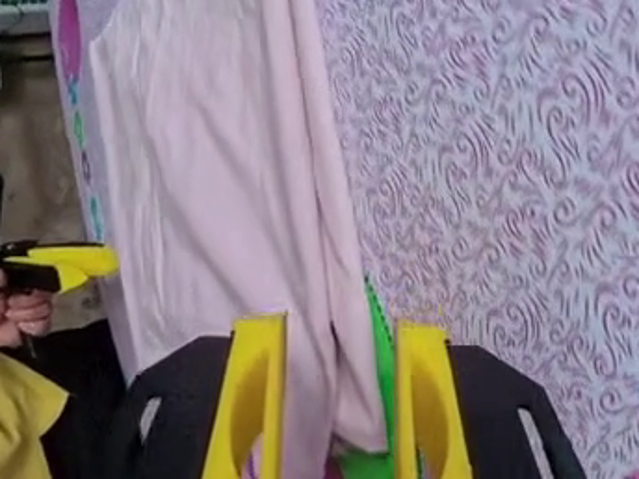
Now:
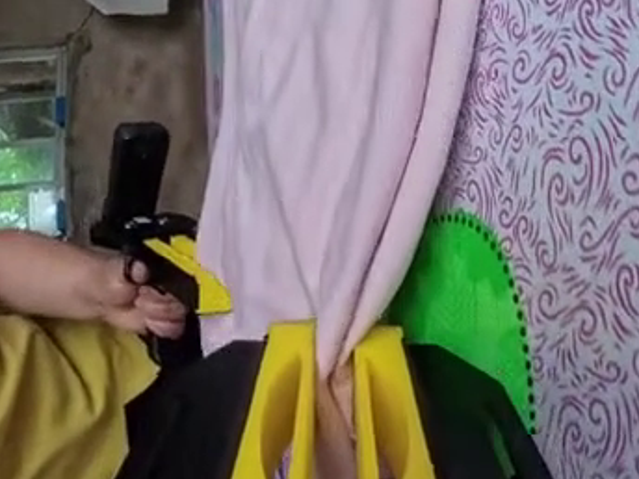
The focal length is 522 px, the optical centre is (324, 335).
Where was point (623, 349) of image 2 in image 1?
[520, 266]
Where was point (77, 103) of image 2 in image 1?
out of view
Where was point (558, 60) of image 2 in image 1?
[437, 87]
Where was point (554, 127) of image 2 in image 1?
[442, 132]
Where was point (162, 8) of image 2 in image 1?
out of view
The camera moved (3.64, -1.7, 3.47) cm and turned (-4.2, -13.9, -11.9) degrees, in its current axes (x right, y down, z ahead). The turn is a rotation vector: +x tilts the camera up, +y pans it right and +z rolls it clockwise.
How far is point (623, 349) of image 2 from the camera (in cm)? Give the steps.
Same point in image 1: (520, 266)
Lens distortion: too large to triangulate
Estimated depth ≈ 9.0 cm
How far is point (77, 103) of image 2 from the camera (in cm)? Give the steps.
Same point in image 1: out of view, so can't triangulate
Estimated depth ≈ 257.9 cm
